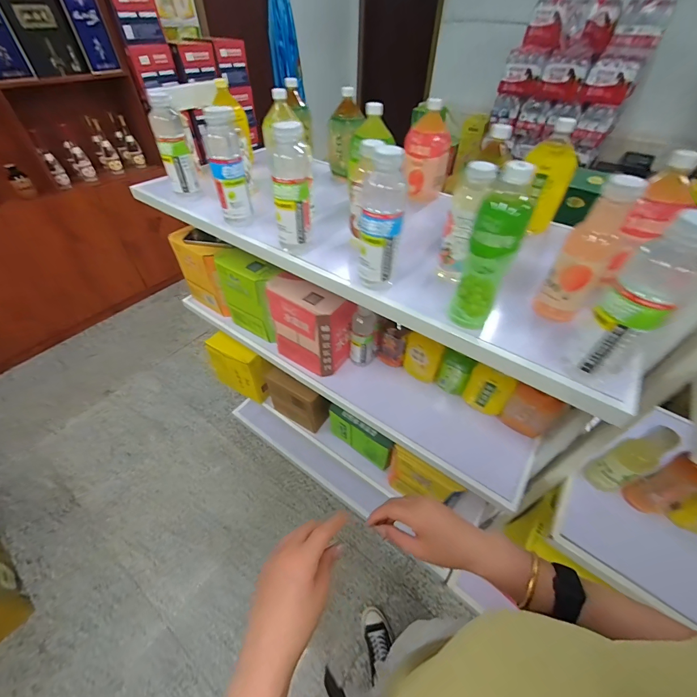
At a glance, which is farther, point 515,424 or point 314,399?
point 314,399

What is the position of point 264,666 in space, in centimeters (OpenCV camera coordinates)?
(-7.2, 27.3, 27.5)

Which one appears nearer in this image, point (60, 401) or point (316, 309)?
point (316, 309)

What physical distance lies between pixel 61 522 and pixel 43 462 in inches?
13.64

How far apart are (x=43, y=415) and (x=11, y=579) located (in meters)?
0.77

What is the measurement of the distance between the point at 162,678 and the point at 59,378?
5.238 feet

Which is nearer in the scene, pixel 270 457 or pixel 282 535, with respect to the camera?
pixel 282 535

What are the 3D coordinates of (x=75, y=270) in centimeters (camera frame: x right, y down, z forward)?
(-168.1, -48.4, 197.1)

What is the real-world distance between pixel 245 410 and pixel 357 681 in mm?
1129

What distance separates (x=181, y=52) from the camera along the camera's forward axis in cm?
188.3

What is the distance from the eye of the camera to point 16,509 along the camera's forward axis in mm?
1369

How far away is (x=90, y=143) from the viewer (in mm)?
1847

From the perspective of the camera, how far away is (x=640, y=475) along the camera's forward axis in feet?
2.07

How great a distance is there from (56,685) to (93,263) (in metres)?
2.04

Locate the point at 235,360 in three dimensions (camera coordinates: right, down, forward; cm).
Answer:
(-39.6, 4.3, 111.9)

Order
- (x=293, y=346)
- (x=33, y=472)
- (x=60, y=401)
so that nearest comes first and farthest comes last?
(x=293, y=346), (x=33, y=472), (x=60, y=401)

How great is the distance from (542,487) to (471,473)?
0.583ft

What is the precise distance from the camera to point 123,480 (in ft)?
4.83

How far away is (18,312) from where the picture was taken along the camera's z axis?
183.8 cm

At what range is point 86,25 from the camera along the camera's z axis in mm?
1573

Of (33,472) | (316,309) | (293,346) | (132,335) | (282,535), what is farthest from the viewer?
(132,335)

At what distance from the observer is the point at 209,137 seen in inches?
23.21

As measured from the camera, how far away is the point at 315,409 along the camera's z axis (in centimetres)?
107.5
